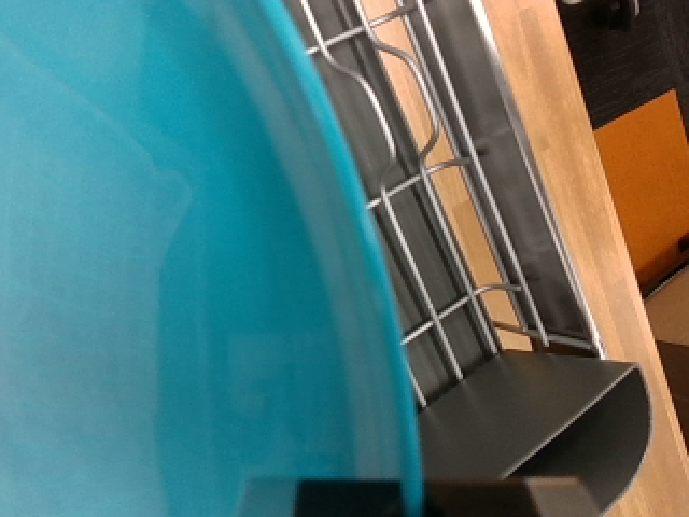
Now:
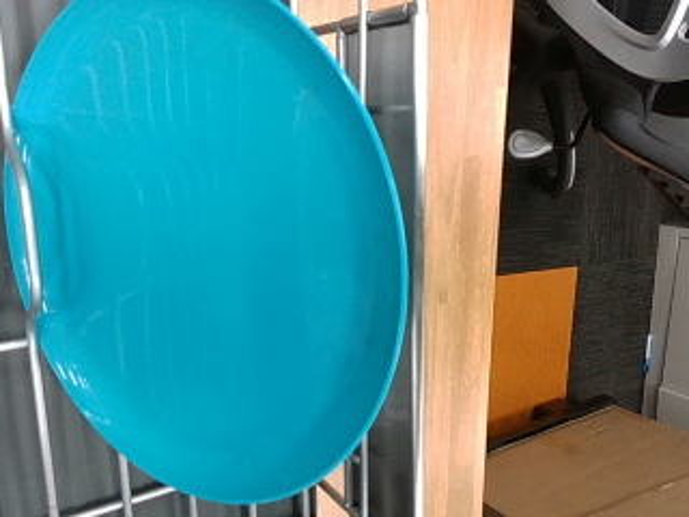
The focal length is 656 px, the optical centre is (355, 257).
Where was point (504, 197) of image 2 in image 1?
[575, 49]
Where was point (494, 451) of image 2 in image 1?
[651, 293]
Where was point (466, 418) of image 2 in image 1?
[603, 242]
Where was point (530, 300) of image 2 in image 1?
[638, 140]
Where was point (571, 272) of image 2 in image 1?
[670, 97]
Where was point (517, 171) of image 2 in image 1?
[579, 19]
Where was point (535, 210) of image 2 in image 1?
[610, 50]
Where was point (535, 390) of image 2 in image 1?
[673, 225]
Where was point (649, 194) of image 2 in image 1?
out of view
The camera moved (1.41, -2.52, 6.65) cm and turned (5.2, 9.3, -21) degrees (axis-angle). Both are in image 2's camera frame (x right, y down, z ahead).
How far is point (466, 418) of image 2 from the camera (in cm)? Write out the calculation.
Same point in image 1: (603, 242)
Lens distortion: small
Corrected for the turn = (603, 242) rotated by (-5.2, -9.3, 21) degrees = (470, 368)
Parallax in y = 368 − 418 = -50 px
Pixels from centre = 368 − 257 = 111 px
Depth = (focal length × move down − pixels from centre × move ahead) ÷ parallax = (656 × (-2.52) − 111 × 6.65) ÷ (-50) = (-1653.12 − 738.15) ÷ (-50) = -2391.27 ÷ (-50) = 47.8 cm
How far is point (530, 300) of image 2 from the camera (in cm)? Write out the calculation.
Same point in image 1: (638, 140)
Lens distortion: small
Corrected for the turn = (638, 140) rotated by (-5.2, -9.3, 21) degrees = (531, 288)
Parallax in y = 288 − 300 = -12 px
Pixels from centre = 288 − 257 = 31 px
Depth = (focal length × move down − pixels from centre × move ahead) ÷ parallax = (656 × (-2.52) − 31 × 6.65) ÷ (-12) = (-1653.12 − 206.15) ÷ (-12) = -1859.27 ÷ (-12) = 154.9 cm
